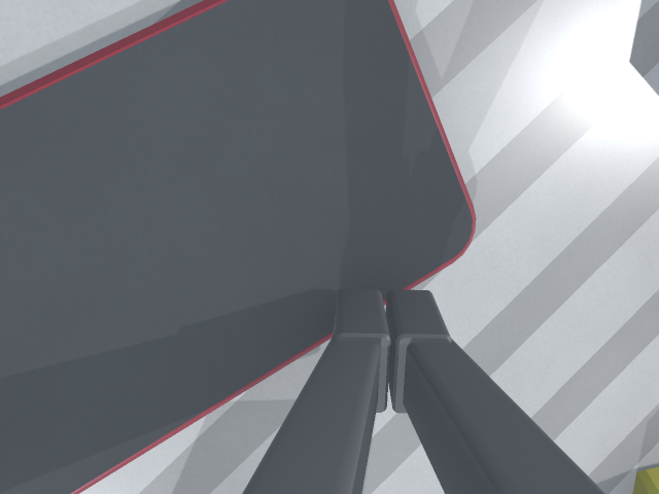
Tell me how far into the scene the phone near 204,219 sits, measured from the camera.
Along the camera's viewing axis, the phone near 204,219 is 9.4 centimetres out.
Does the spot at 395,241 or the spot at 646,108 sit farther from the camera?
In this photo, of the spot at 395,241 and the spot at 646,108, the more distant one is the spot at 646,108.
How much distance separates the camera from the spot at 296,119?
The z-distance from the camera to the spot at 296,119 is 9.5 centimetres.
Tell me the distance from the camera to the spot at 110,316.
The spot at 110,316 has a depth from the camera of 9.3 centimetres.
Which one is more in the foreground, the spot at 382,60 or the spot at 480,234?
In the comparison between the spot at 382,60 and the spot at 480,234, the closer to the camera is the spot at 382,60.
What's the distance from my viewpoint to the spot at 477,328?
The z-distance from the camera to the spot at 477,328 is 12.9 centimetres.
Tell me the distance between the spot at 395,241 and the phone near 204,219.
Between the spot at 395,241 and the phone near 204,219, the distance is 4.1 centimetres.
